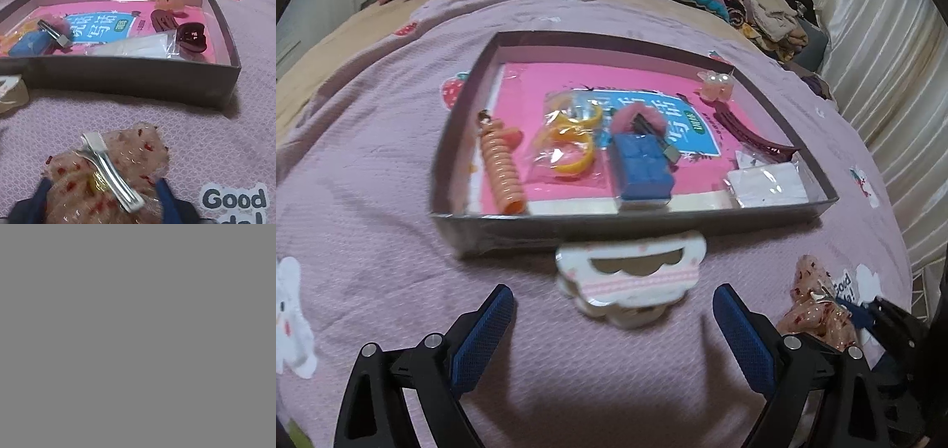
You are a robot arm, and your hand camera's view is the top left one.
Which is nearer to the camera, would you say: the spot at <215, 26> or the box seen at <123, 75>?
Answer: The box seen at <123, 75>
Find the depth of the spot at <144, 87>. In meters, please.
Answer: 0.159 m
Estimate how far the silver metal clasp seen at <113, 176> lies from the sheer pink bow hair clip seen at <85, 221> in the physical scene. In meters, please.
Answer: 0.025 m
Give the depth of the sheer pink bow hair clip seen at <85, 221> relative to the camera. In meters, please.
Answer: 0.084 m
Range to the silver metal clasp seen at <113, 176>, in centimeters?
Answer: 9.5 cm
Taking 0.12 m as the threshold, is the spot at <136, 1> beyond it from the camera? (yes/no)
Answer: Yes
